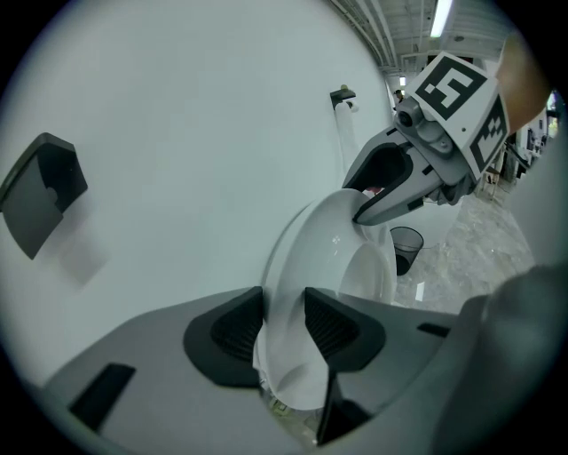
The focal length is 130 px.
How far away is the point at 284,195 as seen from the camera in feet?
1.454

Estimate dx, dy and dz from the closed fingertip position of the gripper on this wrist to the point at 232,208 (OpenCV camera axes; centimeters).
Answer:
(-13.8, -9.7, 21.9)

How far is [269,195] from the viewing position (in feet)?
1.319

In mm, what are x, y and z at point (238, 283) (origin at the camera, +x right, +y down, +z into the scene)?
(-138, 179, 385)

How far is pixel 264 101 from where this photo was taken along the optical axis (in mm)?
307

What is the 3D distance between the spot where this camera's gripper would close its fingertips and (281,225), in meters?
0.358

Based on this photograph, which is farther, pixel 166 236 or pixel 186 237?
pixel 186 237

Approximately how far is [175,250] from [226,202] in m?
0.166

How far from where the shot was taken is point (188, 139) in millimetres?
219

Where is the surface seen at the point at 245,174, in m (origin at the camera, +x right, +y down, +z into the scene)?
(-0.098, -0.134, 0.333)

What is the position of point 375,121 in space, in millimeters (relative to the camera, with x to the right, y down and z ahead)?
(990, -1108, 1031)

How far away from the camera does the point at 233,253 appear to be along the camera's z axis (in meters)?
0.359

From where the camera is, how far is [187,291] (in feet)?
0.918

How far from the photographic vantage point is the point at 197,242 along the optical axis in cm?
28.4

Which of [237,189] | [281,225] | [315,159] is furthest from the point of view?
[315,159]

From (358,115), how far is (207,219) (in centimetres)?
123.7

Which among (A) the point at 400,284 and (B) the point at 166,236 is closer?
(B) the point at 166,236

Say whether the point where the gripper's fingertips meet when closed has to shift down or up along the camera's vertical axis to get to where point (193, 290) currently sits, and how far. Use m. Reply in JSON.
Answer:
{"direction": "down", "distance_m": 0.116}

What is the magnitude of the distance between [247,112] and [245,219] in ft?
0.961

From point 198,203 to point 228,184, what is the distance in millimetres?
85

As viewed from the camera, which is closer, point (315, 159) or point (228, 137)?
point (228, 137)

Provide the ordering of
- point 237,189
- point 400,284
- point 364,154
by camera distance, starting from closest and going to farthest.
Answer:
1. point 364,154
2. point 237,189
3. point 400,284

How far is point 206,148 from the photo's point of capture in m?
0.251

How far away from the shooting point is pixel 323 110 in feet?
1.626

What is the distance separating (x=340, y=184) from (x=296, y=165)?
39.2 centimetres

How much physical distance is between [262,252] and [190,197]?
0.878 ft

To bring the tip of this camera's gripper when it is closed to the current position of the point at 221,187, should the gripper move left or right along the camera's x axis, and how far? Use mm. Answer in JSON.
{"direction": "left", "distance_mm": 155}
